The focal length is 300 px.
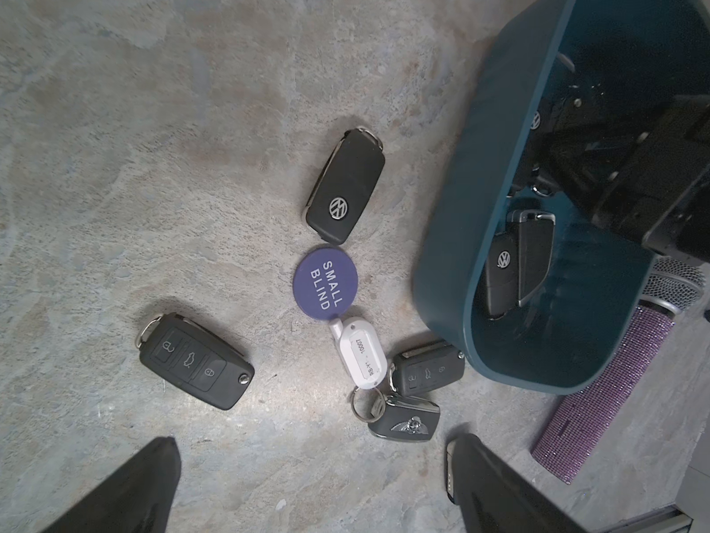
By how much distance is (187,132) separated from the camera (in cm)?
15.3

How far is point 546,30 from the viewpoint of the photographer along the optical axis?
18.0 centimetres

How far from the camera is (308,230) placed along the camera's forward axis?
0.19 m

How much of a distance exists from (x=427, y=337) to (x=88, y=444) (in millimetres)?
240

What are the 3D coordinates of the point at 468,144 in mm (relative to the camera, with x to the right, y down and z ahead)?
(76, -78, 219)

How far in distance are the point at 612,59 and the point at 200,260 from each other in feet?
1.08

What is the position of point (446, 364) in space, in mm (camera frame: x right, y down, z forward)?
(71, 74, 245)

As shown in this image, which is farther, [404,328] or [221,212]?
[404,328]

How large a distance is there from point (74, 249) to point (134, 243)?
27 mm

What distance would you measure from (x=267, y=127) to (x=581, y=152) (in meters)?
0.21

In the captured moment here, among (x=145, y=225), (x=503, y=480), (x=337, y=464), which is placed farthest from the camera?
(x=337, y=464)

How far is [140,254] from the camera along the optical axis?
15.1 centimetres

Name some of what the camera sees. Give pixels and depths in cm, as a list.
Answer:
- three-button key (194,364): 15.7 cm
- storage box (465,240): 19.3 cm
- winged-badge key (408,419): 23.5 cm
- white tag (360,355): 21.3 cm
- VW key (348,184): 18.5 cm

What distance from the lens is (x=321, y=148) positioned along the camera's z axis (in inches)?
7.48

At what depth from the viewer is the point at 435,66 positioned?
8.55 inches

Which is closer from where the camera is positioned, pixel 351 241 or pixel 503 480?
pixel 503 480

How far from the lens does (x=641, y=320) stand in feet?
1.09

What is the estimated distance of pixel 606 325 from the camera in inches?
10.60
